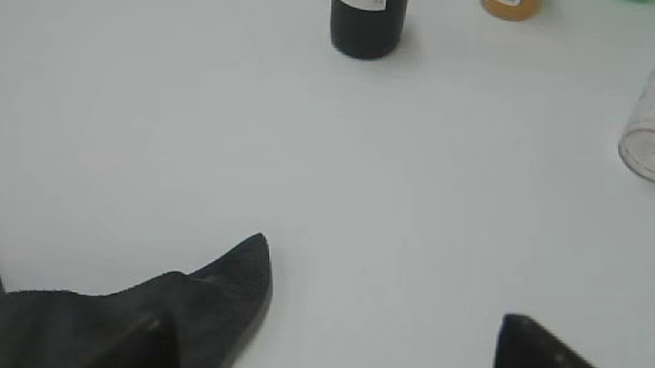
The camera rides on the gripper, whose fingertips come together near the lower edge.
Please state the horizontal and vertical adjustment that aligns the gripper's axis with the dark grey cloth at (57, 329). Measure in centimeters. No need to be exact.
13cm to the left and 9cm down.
